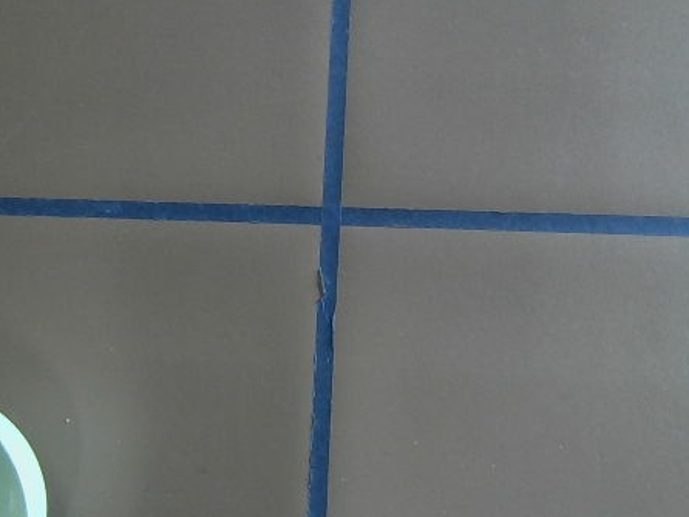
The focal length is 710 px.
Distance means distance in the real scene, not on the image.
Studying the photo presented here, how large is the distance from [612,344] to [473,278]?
0.080 metres

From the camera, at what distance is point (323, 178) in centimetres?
38.7

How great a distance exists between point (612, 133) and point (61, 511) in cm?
35.9

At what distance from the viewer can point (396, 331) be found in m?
0.380

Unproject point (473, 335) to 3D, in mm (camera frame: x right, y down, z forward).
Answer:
(68, 41, 377)

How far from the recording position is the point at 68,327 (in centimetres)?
39.2

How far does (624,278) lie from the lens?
1.224 ft

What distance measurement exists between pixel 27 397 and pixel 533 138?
0.309 metres

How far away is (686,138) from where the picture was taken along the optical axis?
37.5 centimetres

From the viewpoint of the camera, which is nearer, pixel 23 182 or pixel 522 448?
pixel 522 448

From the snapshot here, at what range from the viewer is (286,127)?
390 mm

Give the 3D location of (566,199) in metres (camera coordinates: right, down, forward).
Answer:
(0.117, -0.031, 0.377)

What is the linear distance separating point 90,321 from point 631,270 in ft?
0.954

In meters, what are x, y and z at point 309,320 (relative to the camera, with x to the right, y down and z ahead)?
(-0.019, 0.033, 0.383)

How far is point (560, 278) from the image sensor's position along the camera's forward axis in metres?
0.375

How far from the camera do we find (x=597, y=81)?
38.0 centimetres

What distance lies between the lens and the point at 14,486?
0.381 meters

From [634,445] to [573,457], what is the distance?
3.2 centimetres

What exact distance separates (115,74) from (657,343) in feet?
1.069
